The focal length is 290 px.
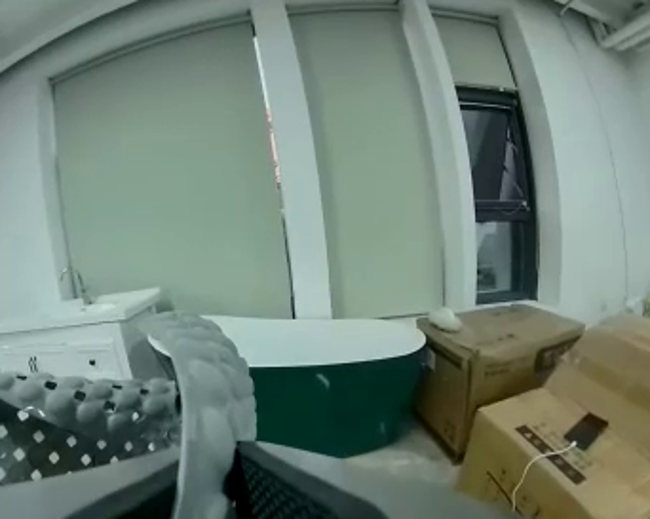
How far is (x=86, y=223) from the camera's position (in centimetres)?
153.5

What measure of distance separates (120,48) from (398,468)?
302.5cm

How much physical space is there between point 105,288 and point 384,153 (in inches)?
82.48

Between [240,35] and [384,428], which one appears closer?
[384,428]

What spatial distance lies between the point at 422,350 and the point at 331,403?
0.479 m

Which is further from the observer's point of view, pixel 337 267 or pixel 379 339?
pixel 337 267

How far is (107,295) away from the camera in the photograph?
151.2 cm

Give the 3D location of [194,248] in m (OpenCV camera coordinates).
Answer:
(-0.818, -0.088, 1.710)

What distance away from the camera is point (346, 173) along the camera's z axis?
184.6 centimetres

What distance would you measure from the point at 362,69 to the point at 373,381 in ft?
6.095

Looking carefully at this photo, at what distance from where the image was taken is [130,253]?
1.617 metres

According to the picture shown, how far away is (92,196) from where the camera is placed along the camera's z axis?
1.535 meters

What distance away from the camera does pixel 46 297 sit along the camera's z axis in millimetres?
1358

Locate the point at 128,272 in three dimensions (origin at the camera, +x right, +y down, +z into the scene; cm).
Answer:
(-130.2, 6.3, 162.1)

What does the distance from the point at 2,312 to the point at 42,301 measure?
0.499m

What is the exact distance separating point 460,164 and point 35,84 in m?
2.933

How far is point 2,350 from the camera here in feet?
2.940

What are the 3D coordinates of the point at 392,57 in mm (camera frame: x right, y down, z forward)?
(526, -1352, 1863)

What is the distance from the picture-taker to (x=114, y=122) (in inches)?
60.54

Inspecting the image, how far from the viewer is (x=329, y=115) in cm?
180.3

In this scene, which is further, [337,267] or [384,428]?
[337,267]
